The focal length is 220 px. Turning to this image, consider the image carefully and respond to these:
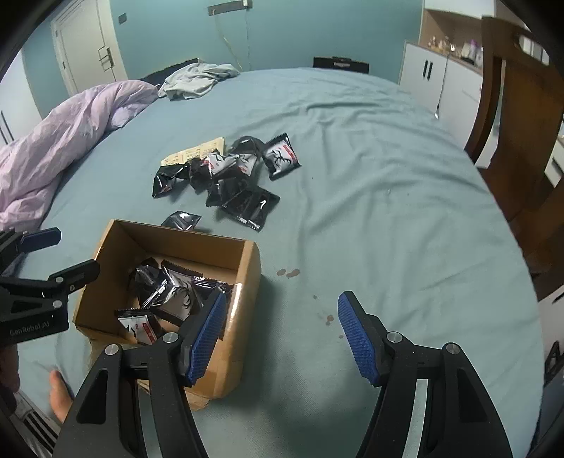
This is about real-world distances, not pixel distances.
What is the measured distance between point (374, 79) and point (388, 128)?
1.640 ft

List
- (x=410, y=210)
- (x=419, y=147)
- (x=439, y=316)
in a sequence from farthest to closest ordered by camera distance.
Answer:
(x=419, y=147) > (x=410, y=210) > (x=439, y=316)

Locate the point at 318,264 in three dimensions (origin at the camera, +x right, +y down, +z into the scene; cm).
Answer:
(4.2, 2.8, 24.5)

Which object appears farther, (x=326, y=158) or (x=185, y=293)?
(x=326, y=158)

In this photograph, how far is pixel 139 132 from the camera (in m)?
0.475

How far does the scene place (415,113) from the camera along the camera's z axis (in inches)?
18.40

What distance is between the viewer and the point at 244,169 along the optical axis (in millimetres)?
303

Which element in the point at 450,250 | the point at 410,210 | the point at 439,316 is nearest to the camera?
the point at 439,316

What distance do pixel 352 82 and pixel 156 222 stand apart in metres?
0.766

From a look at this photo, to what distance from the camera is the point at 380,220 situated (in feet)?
0.891

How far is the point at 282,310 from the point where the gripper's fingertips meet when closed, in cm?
10.0

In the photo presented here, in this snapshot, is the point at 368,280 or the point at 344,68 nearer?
the point at 368,280

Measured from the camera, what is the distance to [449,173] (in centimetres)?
32.4

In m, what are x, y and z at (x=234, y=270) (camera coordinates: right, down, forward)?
(-0.055, 0.035, 0.242)

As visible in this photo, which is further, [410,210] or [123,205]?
[123,205]

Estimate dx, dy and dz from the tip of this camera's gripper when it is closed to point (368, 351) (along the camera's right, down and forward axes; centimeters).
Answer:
(3.2, 0.6, -5.9)

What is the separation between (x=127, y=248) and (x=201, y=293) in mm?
120

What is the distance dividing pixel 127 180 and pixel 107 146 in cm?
30.6

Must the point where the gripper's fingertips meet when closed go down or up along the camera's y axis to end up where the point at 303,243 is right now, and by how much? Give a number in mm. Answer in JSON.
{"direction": "up", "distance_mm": 32}

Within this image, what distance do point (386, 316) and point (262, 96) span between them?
23.76 inches

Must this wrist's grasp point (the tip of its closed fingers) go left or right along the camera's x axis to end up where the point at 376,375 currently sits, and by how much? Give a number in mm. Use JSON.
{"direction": "right", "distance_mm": 32}

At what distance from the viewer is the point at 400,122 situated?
42.5cm

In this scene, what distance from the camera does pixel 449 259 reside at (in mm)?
233

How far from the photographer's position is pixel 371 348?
6.9 cm

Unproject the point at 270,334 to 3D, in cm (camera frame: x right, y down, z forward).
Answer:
(-1.2, 9.7, 20.9)

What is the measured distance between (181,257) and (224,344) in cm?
14.1

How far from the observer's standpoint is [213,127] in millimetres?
427
